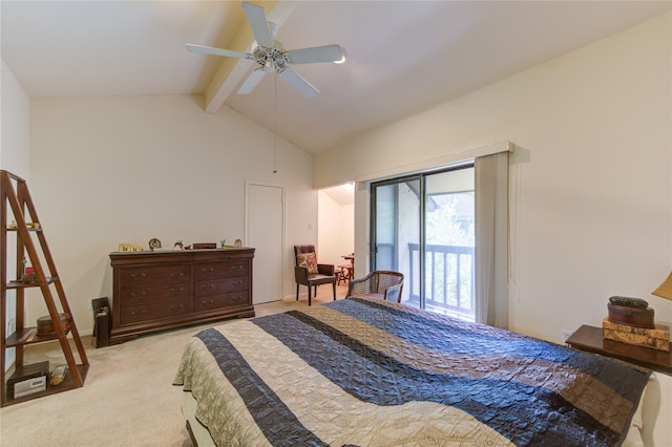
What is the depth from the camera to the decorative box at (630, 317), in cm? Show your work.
Edge pixels: (607, 313), (654, 318)
Real size parallel to the image plane ~ 29.8 cm
Size in the image = sqrt((654 - 607)**2 + (318 - 313)**2) = 47 px
Focal length ~ 280 px
Distance = focal length * real size / size in the image = 280 * 29.8 / 47 = 177.5 cm
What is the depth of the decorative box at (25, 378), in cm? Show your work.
Edge pixels: (6, 385), (49, 376)
Real size parallel to the image plane ~ 33.5 cm
Size in the image = sqrt((49 - 6)**2 + (385 - 376)**2) = 44 px
Distance = focal length * real size / size in the image = 280 * 33.5 / 44 = 213.2 cm
